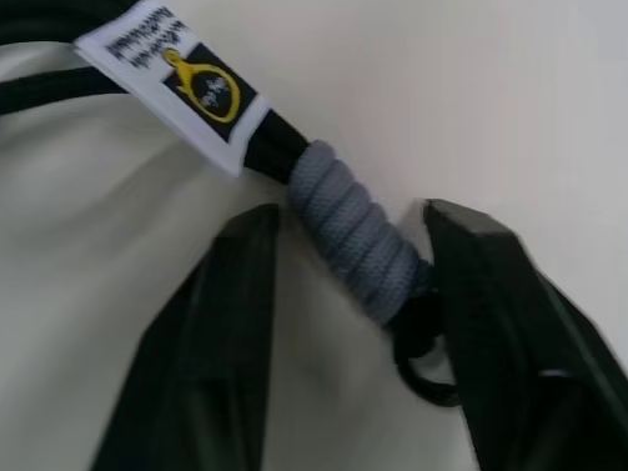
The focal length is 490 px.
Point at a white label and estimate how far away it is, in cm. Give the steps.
Pixel: (147, 51)
Edge pixels: (111, 22), (251, 134)
Apparent size = √((251 − 111)² + (134 − 22)²) = 179 px
True size ≈ 2.9 cm
Distance = focal length × true size ÷ apparent size = 490 × 2.9 ÷ 179 = 7.9 cm
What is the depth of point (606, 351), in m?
0.063
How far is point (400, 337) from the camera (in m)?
0.093
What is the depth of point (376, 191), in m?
0.105
